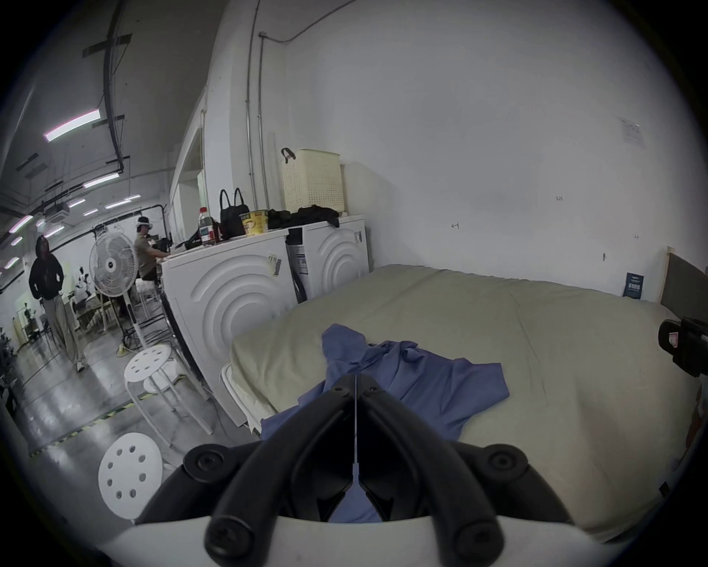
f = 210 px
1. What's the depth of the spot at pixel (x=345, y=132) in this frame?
54.7 inches
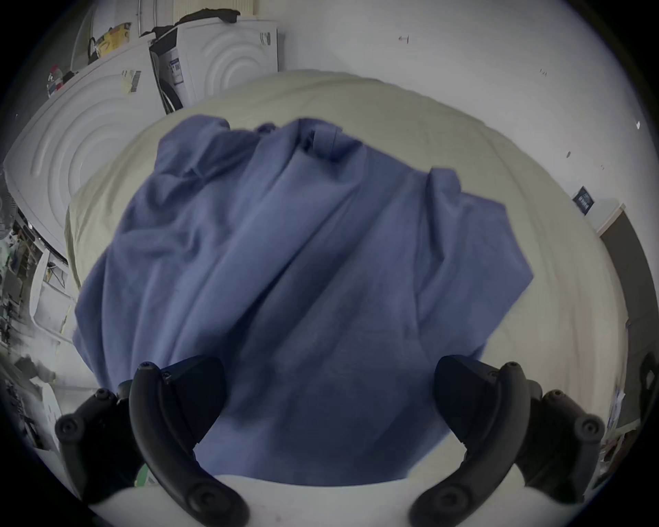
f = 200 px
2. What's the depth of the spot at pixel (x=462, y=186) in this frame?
6.0 inches
